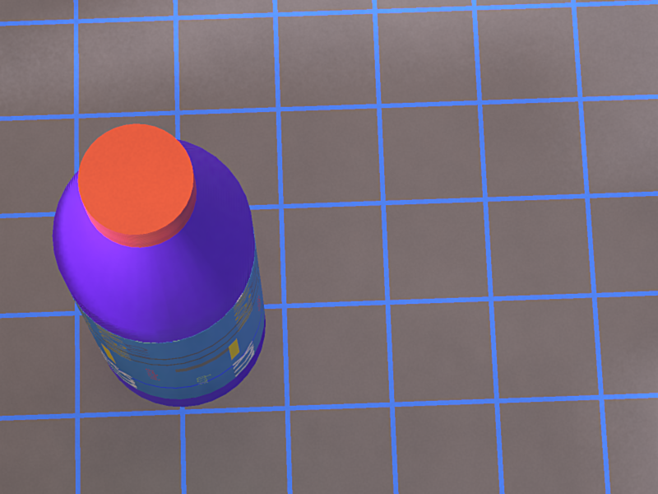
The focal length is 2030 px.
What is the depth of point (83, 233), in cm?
55.2
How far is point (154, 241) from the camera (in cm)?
53.1
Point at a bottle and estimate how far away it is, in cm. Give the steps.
Pixel: (163, 265)
Edges: (78, 307), (252, 220)
Apparent size = √((252 - 78)² + (307 - 220)²) = 195 px
Real size ≈ 5.5 cm
Distance = focal length · real size / apparent size = 2030 · 5.5 / 195 = 57.3 cm
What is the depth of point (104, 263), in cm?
55.1
